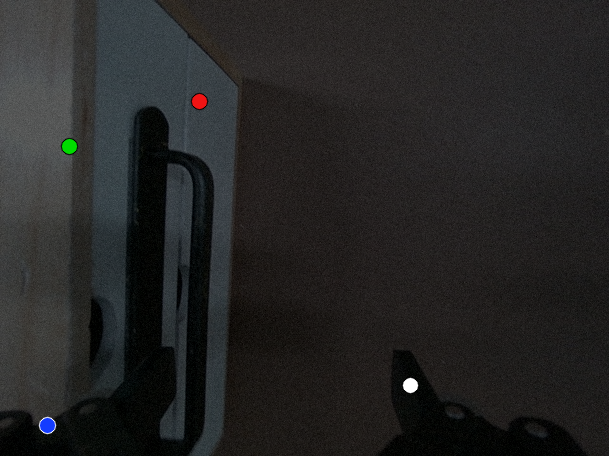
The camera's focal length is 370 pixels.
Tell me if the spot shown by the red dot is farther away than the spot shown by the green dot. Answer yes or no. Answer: Yes
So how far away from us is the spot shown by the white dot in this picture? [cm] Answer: 12.3
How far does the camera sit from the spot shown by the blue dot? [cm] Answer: 10.3
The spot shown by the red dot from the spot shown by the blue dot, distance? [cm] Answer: 20.1
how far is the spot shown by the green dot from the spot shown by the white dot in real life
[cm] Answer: 14.7
